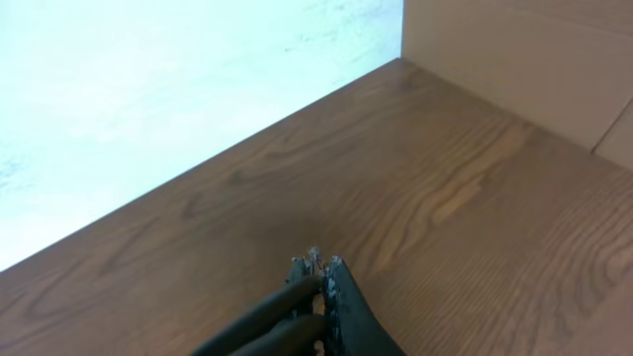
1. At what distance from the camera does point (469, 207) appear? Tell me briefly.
That's 457mm.
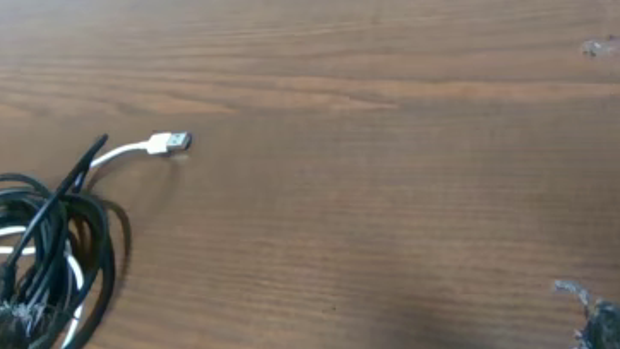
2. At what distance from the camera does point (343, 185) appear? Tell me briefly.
That's 292mm.
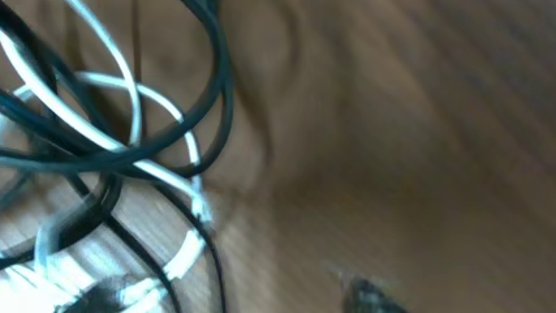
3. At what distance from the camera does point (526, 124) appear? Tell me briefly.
That's 198mm.
